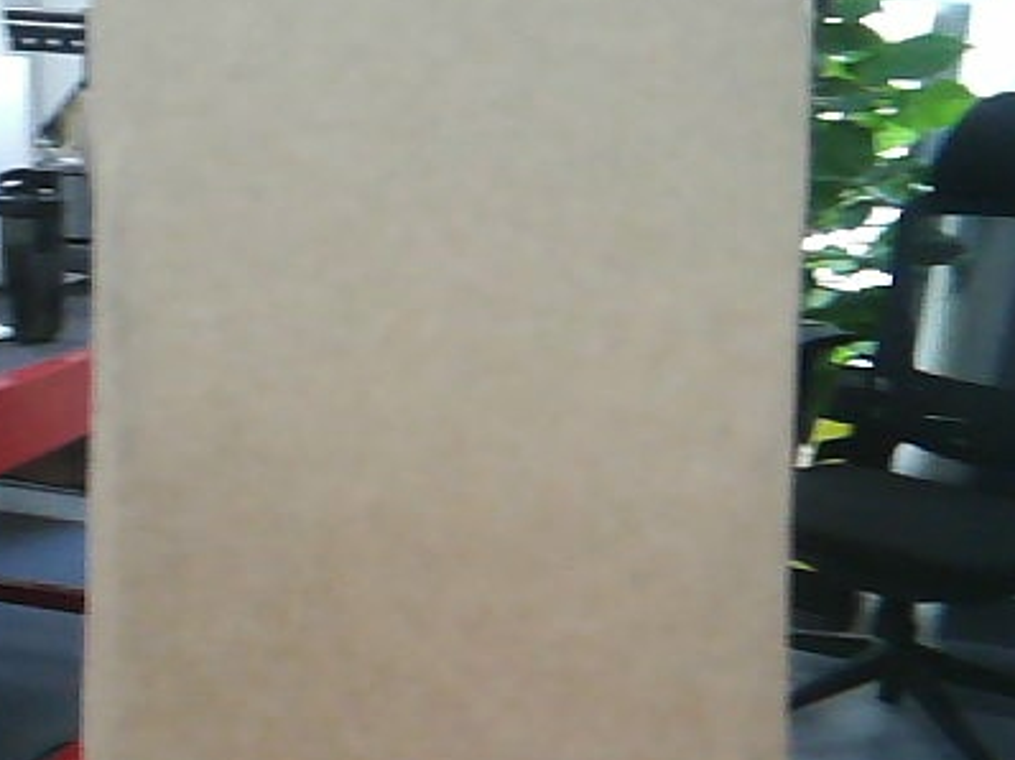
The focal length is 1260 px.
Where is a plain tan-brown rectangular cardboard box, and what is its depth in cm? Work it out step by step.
Position in the image: (434, 598)
Edges: (90, 588), (784, 599)
Size in the image = √((784 − 90)² + (599 − 588)²) = 694 px
True size ≈ 4.5 cm
Depth = focal length × true size / size in the image = 1260 × 4.5 / 694 = 8.2 cm
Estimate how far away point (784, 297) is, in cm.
8.1
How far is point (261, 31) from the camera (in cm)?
8.2
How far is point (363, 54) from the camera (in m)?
0.079
